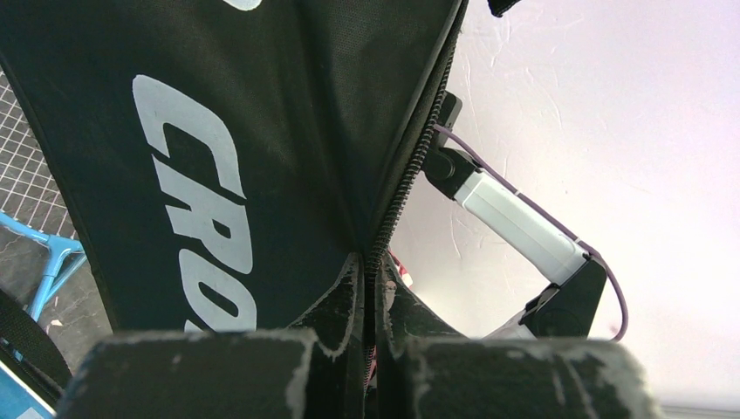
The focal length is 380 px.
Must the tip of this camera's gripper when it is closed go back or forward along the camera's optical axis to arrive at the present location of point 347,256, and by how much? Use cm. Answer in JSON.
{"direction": "back", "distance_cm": 2.1}

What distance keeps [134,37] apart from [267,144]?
62 mm

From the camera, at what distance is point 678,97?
58.5 centimetres

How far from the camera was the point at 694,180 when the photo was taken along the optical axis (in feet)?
2.008

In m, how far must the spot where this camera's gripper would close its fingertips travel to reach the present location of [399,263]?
0.751

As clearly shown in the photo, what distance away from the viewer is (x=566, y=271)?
46.5cm

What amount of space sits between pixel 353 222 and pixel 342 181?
0.049 feet

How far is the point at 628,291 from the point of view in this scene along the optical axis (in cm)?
71.0

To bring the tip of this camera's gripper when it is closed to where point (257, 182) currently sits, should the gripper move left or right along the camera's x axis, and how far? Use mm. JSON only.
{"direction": "left", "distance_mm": 44}

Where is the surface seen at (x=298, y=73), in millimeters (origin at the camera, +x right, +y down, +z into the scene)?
(-25, -45, 123)

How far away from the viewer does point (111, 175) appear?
173mm

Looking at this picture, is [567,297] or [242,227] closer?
[242,227]

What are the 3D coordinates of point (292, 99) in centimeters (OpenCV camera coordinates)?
(-2.8, -3.8, 12.8)

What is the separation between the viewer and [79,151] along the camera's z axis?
171 millimetres

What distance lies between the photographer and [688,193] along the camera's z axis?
0.622 meters

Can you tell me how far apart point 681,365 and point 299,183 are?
895mm

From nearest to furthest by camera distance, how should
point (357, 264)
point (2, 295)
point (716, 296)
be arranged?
point (357, 264) < point (2, 295) < point (716, 296)

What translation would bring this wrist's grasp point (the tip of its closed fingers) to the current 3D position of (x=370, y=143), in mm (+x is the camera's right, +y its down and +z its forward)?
(0, -40, -31)

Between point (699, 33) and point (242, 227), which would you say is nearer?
point (242, 227)

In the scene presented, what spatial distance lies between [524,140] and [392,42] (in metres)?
0.656

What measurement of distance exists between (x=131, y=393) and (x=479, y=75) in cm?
74.4

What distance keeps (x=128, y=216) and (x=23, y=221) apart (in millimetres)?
194

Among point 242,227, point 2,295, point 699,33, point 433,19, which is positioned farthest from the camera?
point 699,33

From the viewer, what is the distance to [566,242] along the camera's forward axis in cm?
46.9

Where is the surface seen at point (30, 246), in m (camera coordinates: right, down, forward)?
(-0.274, 0.028, 0.295)

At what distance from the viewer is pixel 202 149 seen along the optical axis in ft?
0.494

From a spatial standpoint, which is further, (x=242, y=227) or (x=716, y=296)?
(x=716, y=296)
